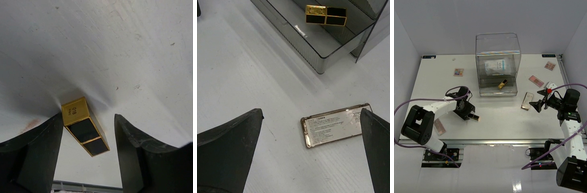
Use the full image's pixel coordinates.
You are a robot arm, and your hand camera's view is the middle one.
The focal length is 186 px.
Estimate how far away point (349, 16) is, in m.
0.337
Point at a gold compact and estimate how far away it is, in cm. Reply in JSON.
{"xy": [332, 131], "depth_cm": 30.8}
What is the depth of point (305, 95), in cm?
34.3
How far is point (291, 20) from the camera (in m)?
0.416
